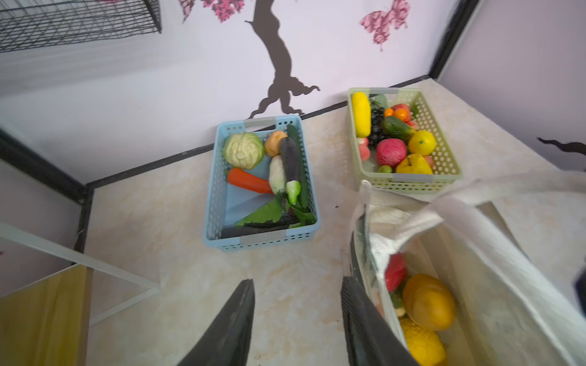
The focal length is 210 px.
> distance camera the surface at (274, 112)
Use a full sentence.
In this image, the depth of the surface at (274, 112) is roughly 64.0 cm.
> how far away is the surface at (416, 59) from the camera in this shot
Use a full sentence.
The camera is separated from the surface at (416, 59) by 73.8 cm.
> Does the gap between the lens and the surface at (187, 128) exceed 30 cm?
Yes.
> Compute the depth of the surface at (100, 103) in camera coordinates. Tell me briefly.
The surface at (100, 103) is at a depth of 43.3 cm.
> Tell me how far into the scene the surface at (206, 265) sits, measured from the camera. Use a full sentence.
Looking through the camera, the surface at (206, 265) is about 40.8 cm away.
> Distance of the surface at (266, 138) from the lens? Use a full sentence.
Along the camera's viewing axis, the surface at (266, 138) is 51.6 cm out.
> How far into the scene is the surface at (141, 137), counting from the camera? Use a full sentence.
Judging by eye, the surface at (141, 137) is 51.7 cm from the camera.
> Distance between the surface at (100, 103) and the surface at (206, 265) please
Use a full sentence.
The actual distance between the surface at (100, 103) and the surface at (206, 265) is close to 39.1 cm.
